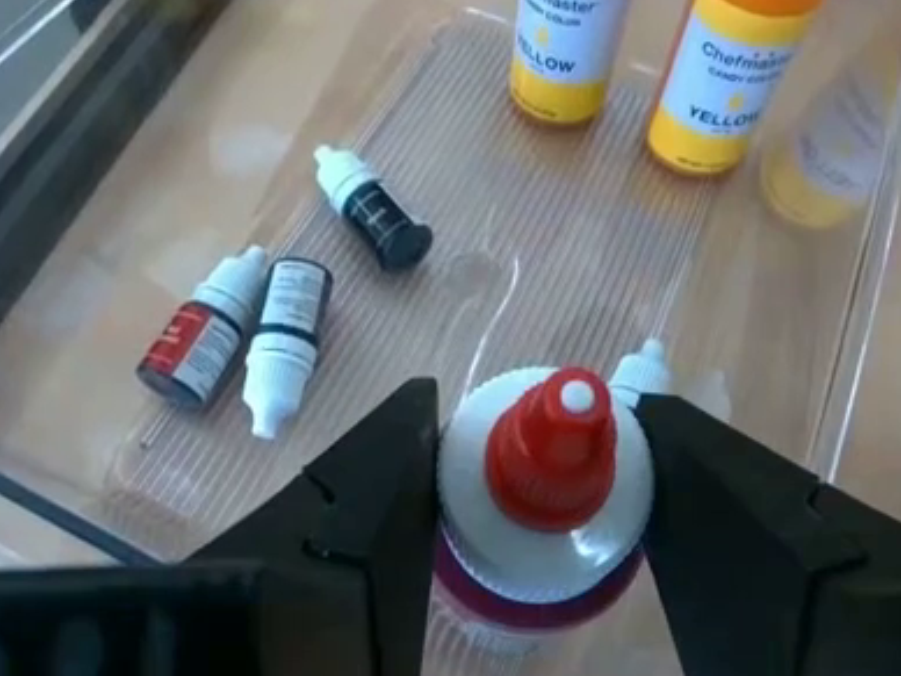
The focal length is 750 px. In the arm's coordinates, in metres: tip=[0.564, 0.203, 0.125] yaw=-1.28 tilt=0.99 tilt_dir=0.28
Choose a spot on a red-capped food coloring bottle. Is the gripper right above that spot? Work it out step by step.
Red-capped food coloring bottle: at (525, 488)
Where the gripper would land: (545, 420)
Offset right in the image ≈ -0.005 m
Offset up in the image ≈ -0.017 m
Image right, in the arm's axes = (cos(yaw), sin(yaw)) = (cos(-1.28), sin(-1.28)) = (0.287, -0.958)
Image up, in the arm's axes = (-sin(yaw), cos(yaw)) = (0.958, 0.287)
Move = offset right × image right + offset up × image up = -0.005 × (0.287, -0.958) + (-0.017) × (0.958, 0.287) = (-0.018, 0.000) m
New position = tip + move = (0.564, 0.203) + (-0.018, 0.000) = (0.546, 0.203) m
Distance to move = √((-0.018)² + 0.000²) = 0.018 m
Lined up (within 0.02 m)? 0.018 < 0.02, so yes
